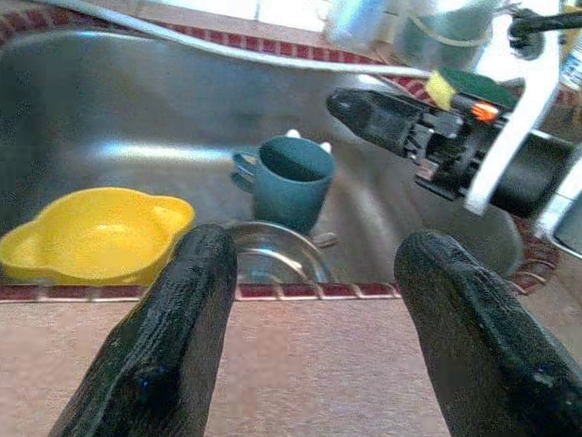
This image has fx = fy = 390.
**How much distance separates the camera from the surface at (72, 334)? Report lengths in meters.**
0.140 meters

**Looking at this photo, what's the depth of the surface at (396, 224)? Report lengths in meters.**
0.430 meters

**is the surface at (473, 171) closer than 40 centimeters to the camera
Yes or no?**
yes

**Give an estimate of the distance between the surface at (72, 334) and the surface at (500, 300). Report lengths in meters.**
0.142 meters

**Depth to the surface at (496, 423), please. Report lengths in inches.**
2.4 inches

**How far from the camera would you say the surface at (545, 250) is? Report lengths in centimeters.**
24.9 centimeters

